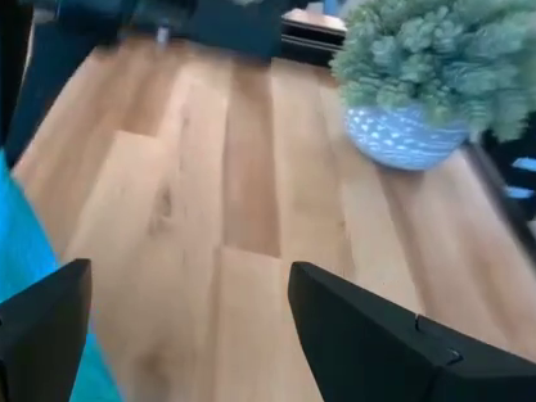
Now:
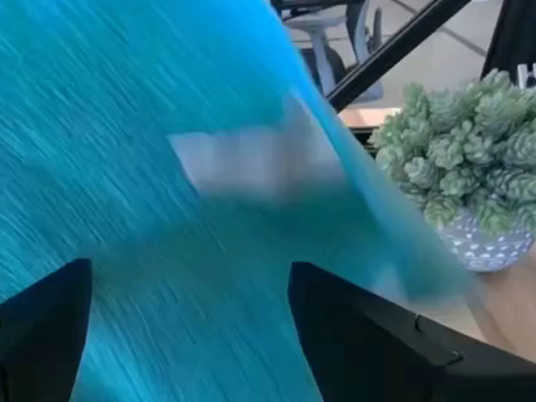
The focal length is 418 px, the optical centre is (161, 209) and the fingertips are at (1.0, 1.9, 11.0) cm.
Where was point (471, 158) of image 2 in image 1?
[436, 44]
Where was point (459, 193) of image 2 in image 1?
[416, 79]
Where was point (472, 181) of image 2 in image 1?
[430, 69]
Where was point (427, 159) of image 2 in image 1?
[396, 40]
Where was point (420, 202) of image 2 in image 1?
[376, 85]
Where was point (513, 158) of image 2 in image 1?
[475, 50]
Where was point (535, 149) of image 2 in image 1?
[500, 41]
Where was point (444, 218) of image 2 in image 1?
[393, 103]
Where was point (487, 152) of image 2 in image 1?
[455, 39]
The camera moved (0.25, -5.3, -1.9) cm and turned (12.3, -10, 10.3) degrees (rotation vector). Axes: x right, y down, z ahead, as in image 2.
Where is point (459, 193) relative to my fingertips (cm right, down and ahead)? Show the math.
Match in image 1: (416, 79)
Lens distortion: small
With the camera's turn undone = (416, 79) rotated by (-12.3, 10, -10.3) degrees = (487, 110)
Shift in y = 110 - 193 = -83 px
Pixels from centre = 110 - 209 = -99 px
Depth = (focal length * move down - pixels from centre * move ahead) / shift = (418 * (-5.3) - (-99) * (-1.9)) / (-83) = (-2215.4 - 188.1) / (-83) = -2403.5 / (-83) = 29.0 cm
Right of the camera ≈ 21.0 cm
Down from the camera ≈ -1.1 cm
From the fingertips = (right, down, depth) - fingertips = (21.0, -1.1, 29.0) - (1.0, 1.9, 11.0) = (20.0, -3.0, 18.0) cm
Is that point where the fingertips would close? no
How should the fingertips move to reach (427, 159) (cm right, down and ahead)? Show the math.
Match in image 1: (396, 40)
Lens distortion: small
With the camera's turn undone = (396, 40) rotated by (-12.3, 10, -10.3) degrees = (451, 78)
Shift in y = 78 - 159 = -81 px
Pixels from centre = 78 - 209 = -131 px
Depth = (focal length * move down - pixels from centre * move ahead) / shift = (418 * (-5.3) - (-131) * (-1.9)) / (-81) = (-2215.4 - 248.9) / (-81) = -2464.3 / (-81) = 30.4 cm
Right of the camera ≈ 19.6 cm
Down from the camera ≈ -3.6 cm
From the fingertips = (right, down, depth) - fingertips = (19.6, -3.6, 30.4) - (1.0, 1.9, 11.0) = (18.6, -5.5, 19.4) cm
Is that point where the fingertips would close? no
